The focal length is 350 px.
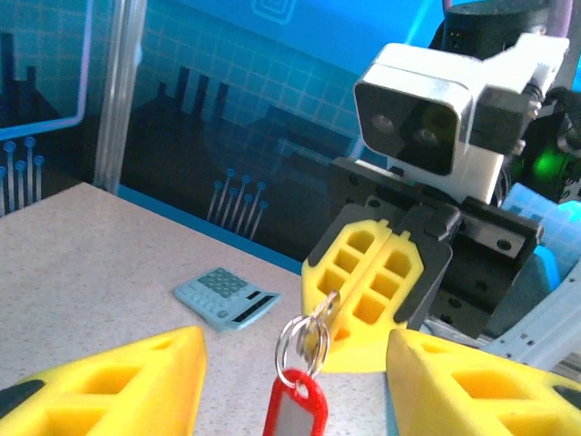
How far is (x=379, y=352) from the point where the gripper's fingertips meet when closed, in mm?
56

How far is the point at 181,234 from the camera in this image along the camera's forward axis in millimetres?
730

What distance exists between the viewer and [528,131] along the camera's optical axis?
22.5cm

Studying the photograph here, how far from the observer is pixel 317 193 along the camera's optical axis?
74.3 cm

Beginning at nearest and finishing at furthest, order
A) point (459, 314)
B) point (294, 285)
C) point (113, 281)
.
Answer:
point (459, 314), point (113, 281), point (294, 285)

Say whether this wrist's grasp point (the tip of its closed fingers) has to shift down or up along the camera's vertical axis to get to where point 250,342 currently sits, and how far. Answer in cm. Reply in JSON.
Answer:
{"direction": "down", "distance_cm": 16.2}

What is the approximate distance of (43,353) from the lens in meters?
0.425

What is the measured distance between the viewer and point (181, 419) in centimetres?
7.6

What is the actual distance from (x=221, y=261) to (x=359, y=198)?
55.4 cm

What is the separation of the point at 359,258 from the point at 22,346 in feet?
1.538

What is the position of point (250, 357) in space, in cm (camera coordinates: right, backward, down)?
(-6.0, -52.8, 20.9)

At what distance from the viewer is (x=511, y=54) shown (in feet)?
0.389

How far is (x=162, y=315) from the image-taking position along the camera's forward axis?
0.538m

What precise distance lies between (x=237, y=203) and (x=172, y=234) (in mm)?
155

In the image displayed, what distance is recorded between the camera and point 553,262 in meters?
0.709

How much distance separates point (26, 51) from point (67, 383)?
64.4cm

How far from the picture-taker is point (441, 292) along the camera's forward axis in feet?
0.588

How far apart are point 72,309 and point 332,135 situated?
523mm

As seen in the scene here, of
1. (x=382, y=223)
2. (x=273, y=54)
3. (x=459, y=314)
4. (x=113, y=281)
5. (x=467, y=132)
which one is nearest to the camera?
(x=467, y=132)

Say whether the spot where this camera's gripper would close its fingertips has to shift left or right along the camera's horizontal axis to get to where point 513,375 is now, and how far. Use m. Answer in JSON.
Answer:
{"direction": "right", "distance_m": 0.041}

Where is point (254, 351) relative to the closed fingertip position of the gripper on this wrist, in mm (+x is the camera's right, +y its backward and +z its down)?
(-56, -446, 171)

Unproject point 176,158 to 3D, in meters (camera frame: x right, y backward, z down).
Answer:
(-0.251, -0.779, -0.130)

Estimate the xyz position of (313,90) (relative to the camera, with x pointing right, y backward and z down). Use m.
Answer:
(0.044, -0.663, -0.239)

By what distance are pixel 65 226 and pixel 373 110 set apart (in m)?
0.662

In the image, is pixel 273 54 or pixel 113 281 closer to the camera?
pixel 113 281

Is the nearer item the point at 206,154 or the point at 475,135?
the point at 475,135

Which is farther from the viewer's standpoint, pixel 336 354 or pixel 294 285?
pixel 294 285
